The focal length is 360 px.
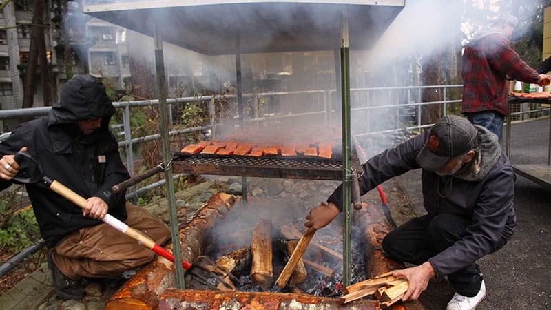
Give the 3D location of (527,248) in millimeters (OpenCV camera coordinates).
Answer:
(2588, 960, 3668)

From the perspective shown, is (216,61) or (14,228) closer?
(14,228)

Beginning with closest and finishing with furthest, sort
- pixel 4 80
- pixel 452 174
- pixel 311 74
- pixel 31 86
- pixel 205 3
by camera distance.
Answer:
pixel 205 3, pixel 452 174, pixel 311 74, pixel 31 86, pixel 4 80

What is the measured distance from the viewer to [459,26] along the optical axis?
48.4ft

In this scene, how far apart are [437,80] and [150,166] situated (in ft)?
28.2

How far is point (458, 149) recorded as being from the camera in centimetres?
228

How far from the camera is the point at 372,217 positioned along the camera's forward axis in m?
3.77

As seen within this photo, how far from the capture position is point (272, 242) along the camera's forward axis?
11.2ft

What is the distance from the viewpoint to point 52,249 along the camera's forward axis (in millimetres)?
2736

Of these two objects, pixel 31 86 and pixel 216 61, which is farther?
pixel 31 86

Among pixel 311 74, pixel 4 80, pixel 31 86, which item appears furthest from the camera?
pixel 4 80

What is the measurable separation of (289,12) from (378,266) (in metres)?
2.07

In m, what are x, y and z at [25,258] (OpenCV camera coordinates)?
(-2.13, 0.89, 3.05)

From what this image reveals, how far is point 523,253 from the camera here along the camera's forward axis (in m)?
3.57

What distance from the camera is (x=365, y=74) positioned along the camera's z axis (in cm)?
1216

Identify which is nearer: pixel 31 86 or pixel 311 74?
pixel 311 74

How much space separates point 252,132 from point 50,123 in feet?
6.13

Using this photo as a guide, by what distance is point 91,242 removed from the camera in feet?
8.63

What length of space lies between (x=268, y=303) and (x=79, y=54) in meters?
39.5

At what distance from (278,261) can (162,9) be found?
233 cm

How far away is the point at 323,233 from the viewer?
3.86 meters

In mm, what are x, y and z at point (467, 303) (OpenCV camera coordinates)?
(1438, 1113, 2674)

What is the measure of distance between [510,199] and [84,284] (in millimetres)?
3237
